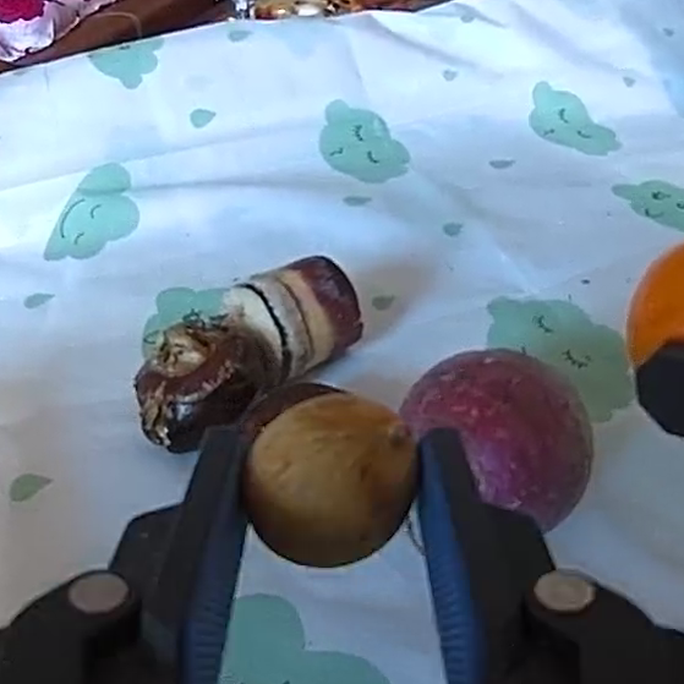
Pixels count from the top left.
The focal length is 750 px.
**Question:** To stop the small brown-green round fruit located at column 328, row 477 from being pushed sideways into the purple-red round fruit located at column 505, row 434, which side of the small brown-green round fruit located at column 328, row 477 should a stopper go on, left or right, as the camera sees it?
**Answer:** Right.

**Question:** If the purple-red round fruit located at column 505, row 434 tows the small brown-green round fruit located at column 328, row 477 behind it, which way is the pair heading in the image, left or right?
**Answer:** Right.

**Question:** Suppose one were moved onto the camera's line of sight to the other, both keeping their distances. Which of the small brown-green round fruit located at column 328, row 477 or the purple-red round fruit located at column 505, row 434 would do the blocking?
**Answer:** The small brown-green round fruit.

